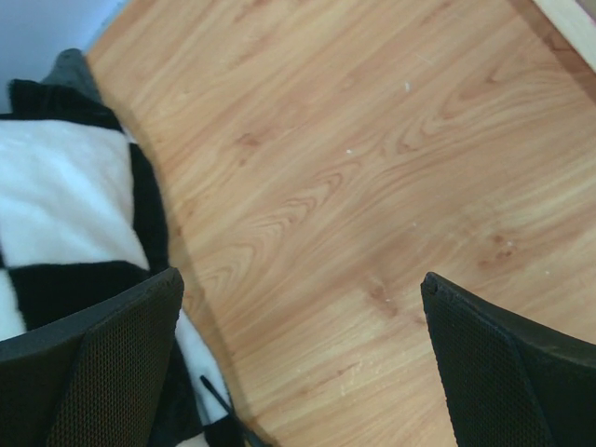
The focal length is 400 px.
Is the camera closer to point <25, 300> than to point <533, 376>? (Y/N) N
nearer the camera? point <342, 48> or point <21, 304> point <21, 304>
